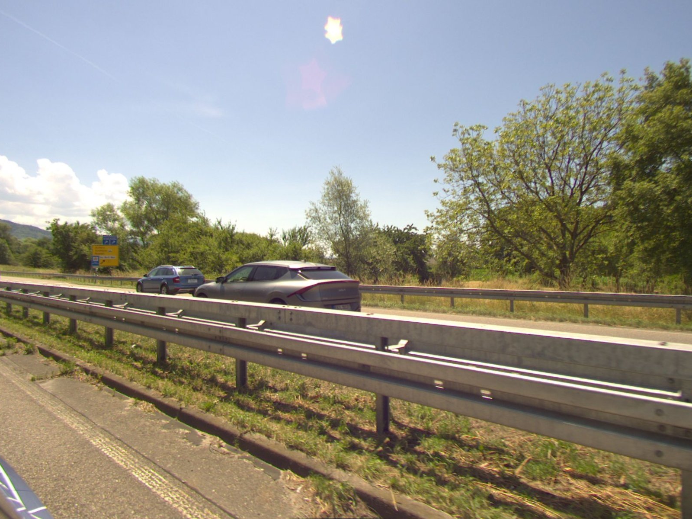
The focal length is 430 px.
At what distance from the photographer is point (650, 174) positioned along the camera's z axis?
14237 millimetres

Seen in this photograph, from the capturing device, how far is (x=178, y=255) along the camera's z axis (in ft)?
122

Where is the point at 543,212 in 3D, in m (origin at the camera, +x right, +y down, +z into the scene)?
(10.02, -2.33, 21.99)

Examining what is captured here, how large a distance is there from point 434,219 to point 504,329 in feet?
51.0

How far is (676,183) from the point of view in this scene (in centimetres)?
1284

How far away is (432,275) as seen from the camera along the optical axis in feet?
207

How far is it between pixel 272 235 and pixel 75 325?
25.0m

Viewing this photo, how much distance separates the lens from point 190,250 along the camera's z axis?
33.8 m

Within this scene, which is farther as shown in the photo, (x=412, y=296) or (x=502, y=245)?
(x=502, y=245)

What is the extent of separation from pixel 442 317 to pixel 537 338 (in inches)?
113

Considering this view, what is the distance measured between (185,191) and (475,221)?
38.2 m

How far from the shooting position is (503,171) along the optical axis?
21162 millimetres

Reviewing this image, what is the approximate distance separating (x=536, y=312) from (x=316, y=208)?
49.6ft

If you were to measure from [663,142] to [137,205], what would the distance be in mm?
49964

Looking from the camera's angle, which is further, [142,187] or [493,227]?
[142,187]

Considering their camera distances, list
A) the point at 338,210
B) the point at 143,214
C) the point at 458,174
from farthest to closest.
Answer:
the point at 143,214 → the point at 338,210 → the point at 458,174

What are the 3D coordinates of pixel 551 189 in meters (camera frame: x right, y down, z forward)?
(9.85, -3.26, 20.71)

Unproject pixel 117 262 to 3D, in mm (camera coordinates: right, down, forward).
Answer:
(-22252, 276, 41903)

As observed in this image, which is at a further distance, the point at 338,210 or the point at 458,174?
the point at 338,210

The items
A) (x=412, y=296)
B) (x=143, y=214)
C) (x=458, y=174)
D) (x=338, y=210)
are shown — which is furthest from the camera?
(x=143, y=214)

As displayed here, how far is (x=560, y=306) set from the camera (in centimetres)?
1396

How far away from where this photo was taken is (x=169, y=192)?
49329mm

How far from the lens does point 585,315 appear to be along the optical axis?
11.7 meters
